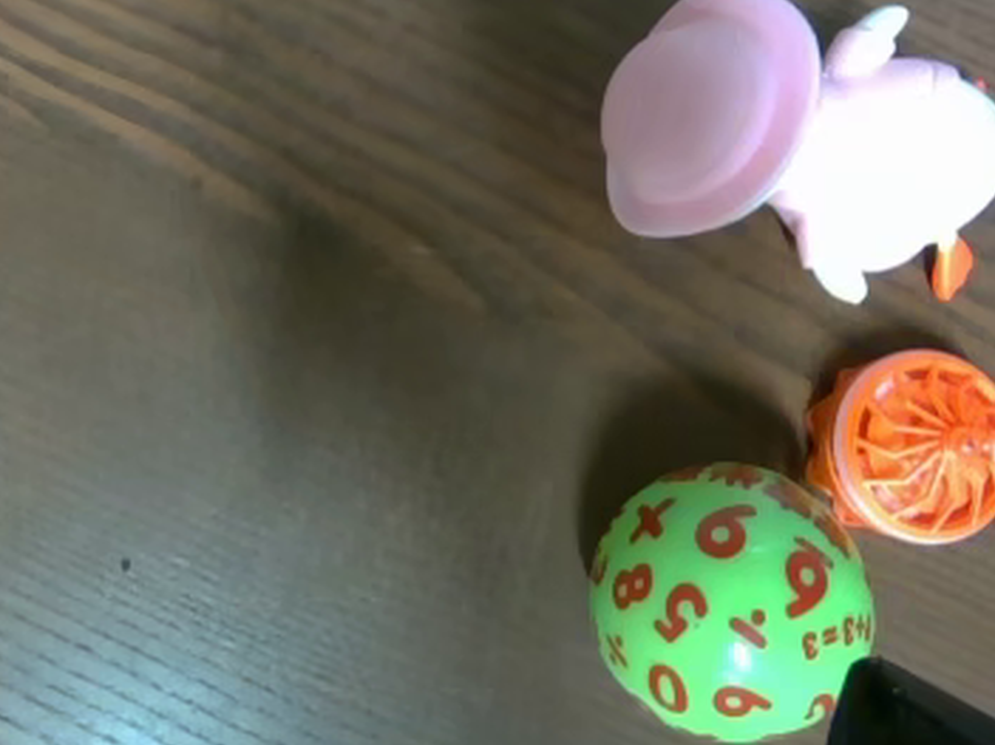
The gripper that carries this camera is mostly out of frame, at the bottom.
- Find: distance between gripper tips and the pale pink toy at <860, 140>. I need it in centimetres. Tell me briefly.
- roughly 21.2 centimetres
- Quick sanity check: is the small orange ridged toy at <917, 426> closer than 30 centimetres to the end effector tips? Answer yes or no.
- Yes.
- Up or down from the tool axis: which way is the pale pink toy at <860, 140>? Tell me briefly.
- Move the gripper up.
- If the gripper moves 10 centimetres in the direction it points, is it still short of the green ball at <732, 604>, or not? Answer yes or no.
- No.
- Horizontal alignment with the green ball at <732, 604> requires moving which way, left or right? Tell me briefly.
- Looks like right.
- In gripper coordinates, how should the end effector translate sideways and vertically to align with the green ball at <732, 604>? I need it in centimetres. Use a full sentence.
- It's 7.7 centimetres to the right and 5.8 centimetres down in the gripper's frame.
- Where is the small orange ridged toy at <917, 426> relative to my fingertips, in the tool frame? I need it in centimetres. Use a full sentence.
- Shift 14.4 centimetres to the right, 4.5 centimetres down and 14.4 centimetres forward.
